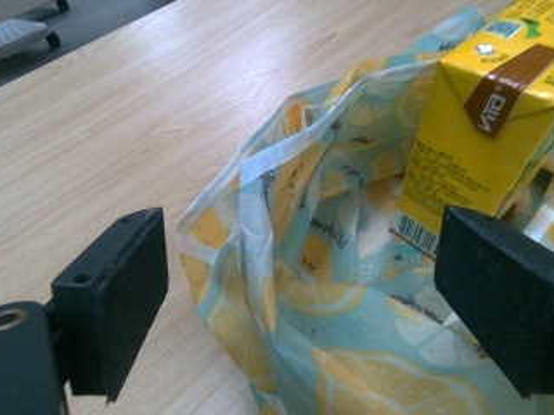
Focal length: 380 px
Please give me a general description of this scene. An open, patterned bag sits on a light wood-look surface, with a yellow and brown carton at its opening. Two dark gripper fingers reach in from the left and right sides. Part of a darker floor shows in the top left corner.
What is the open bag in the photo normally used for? It is used for holding and carrying things.
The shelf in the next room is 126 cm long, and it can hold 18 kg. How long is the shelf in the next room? 126 cm
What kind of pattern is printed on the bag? Citrus slices and dark lettering
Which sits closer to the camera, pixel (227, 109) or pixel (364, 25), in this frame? Pixel (227, 109).
